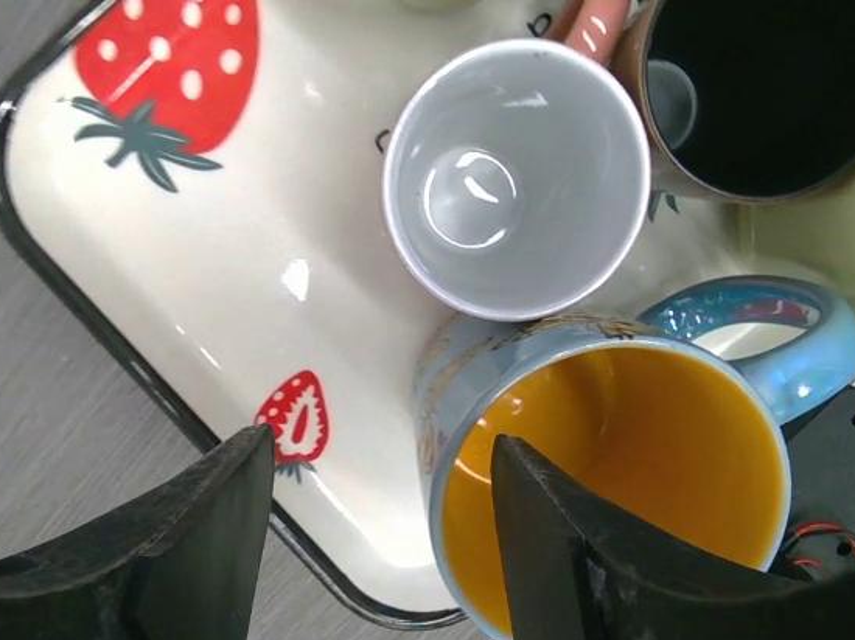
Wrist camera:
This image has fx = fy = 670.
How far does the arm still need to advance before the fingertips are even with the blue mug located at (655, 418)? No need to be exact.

Approx. 4 cm.

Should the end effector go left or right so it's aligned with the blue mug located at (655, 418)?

Right.

